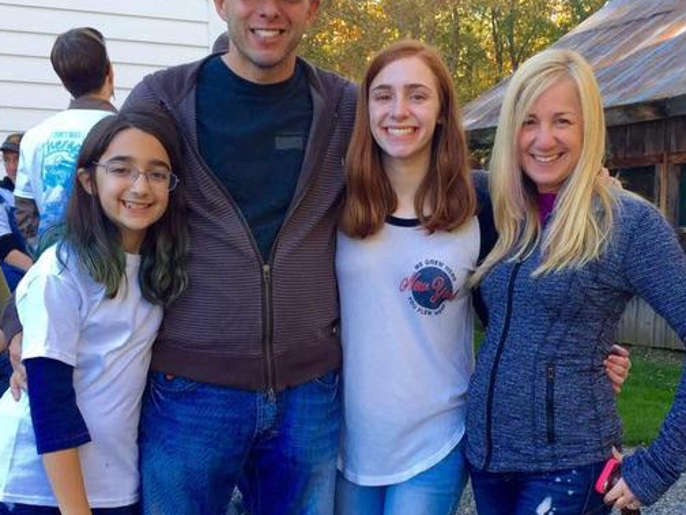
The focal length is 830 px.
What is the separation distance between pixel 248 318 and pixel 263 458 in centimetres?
39

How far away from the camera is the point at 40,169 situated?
3.06 meters

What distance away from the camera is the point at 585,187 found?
213cm

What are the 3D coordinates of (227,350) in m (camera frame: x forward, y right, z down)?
(2.09, -0.29, 0.24)

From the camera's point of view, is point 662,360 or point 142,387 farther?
point 662,360

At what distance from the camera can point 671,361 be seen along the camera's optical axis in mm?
10046

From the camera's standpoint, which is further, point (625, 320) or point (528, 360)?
point (625, 320)

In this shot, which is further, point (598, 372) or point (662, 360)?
point (662, 360)

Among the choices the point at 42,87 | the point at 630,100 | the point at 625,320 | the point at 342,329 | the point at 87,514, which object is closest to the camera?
the point at 87,514

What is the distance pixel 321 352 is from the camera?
221 cm

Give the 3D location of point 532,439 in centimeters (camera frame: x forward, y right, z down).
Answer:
(207, 48, 46)

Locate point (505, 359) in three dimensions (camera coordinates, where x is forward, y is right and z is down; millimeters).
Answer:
(2128, 420, 262)

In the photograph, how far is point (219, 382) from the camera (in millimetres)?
2086

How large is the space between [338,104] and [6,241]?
2.86 metres

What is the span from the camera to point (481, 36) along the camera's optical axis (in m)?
27.3

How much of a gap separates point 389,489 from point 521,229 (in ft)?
2.64

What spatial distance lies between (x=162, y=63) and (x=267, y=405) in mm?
3859

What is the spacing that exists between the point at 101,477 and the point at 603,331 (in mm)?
1302

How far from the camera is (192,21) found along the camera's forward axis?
216 inches

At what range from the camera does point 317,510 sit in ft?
7.37

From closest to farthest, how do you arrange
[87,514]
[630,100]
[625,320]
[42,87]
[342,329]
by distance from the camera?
[87,514] → [342,329] → [42,87] → [630,100] → [625,320]

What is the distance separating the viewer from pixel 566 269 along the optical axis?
205cm

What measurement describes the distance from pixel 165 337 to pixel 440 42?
23.2 metres
